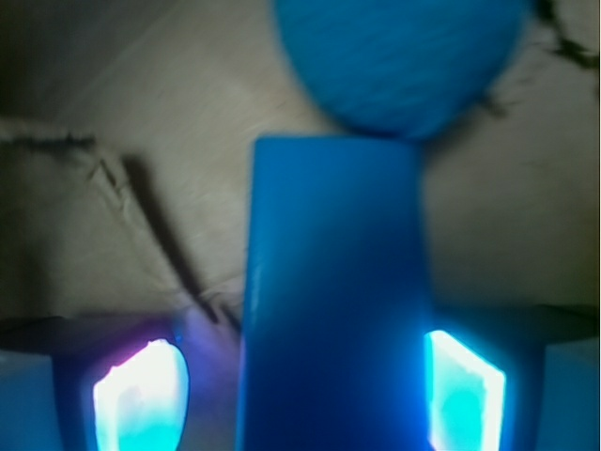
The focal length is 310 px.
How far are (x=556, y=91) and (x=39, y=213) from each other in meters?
0.120

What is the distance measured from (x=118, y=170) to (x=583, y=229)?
105mm

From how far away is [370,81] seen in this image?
0.045 meters

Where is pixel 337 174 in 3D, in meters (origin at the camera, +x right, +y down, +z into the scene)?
(0.009, -0.009, 0.052)

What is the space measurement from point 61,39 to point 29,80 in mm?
12

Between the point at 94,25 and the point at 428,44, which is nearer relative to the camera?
the point at 428,44

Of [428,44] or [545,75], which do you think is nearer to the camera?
[428,44]

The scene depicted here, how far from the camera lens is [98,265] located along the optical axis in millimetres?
66

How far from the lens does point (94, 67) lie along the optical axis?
0.068m

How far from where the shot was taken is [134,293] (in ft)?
0.214

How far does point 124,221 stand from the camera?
0.212 ft

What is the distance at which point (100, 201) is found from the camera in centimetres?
6.5

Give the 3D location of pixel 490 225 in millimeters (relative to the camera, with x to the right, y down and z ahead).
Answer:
(45, -1, 66)

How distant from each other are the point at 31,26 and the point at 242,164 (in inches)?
2.42

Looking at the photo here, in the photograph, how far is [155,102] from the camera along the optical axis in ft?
0.223

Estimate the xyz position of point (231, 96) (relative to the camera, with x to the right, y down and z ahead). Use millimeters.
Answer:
(-12, -29, 67)

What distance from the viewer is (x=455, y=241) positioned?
6.7 centimetres

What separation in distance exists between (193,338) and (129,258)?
22 millimetres

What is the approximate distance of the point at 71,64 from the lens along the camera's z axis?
0.220 feet

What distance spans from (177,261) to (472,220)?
6.6 cm
